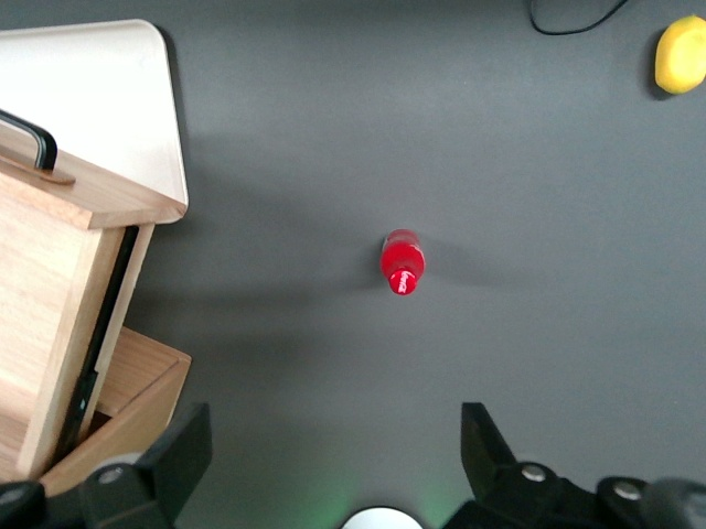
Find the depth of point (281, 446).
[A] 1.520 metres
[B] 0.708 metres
[B] 0.708 metres
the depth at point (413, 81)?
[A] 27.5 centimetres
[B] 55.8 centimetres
[B] 55.8 centimetres
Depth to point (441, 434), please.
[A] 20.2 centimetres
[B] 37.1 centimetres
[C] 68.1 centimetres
[C] 68.1 centimetres
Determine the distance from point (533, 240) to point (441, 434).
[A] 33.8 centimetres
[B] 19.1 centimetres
[A] 33.8 centimetres
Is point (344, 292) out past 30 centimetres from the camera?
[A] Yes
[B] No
[A] Yes
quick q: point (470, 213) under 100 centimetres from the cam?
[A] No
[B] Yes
[B] Yes
